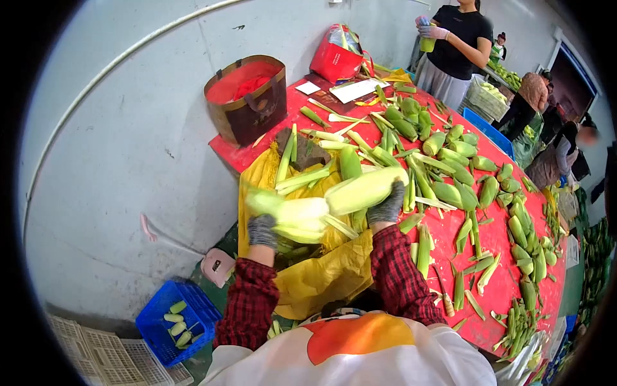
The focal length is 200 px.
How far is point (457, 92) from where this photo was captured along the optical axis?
1015mm

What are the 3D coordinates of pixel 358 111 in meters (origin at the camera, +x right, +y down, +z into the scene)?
(0.189, -0.398, 0.903)

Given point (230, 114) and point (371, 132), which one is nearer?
point (230, 114)

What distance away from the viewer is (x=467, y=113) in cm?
138.6

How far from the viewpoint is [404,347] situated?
0.564 ft

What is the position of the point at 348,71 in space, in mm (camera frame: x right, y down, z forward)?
(162, -671, 939)

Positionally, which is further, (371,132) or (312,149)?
(371,132)

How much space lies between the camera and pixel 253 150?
751 millimetres

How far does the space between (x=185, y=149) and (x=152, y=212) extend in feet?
1.199

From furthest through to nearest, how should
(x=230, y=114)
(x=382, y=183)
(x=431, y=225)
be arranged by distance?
(x=431, y=225), (x=230, y=114), (x=382, y=183)

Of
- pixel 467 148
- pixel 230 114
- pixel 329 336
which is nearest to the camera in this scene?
pixel 329 336

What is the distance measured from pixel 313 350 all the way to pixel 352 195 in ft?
1.045

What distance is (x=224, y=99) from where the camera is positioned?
2.343 ft

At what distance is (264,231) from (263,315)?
7.04 inches

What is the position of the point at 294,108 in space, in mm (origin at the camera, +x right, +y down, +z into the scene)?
(-124, -412, 903)

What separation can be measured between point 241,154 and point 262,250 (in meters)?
0.487

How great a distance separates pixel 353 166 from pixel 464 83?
1.208m

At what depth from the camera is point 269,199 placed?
0.423m

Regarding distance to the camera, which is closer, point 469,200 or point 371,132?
point 469,200

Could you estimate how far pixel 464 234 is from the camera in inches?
24.07

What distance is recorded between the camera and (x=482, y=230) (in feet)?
2.140

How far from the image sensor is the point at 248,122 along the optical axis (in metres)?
0.665

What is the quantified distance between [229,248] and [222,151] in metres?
0.953
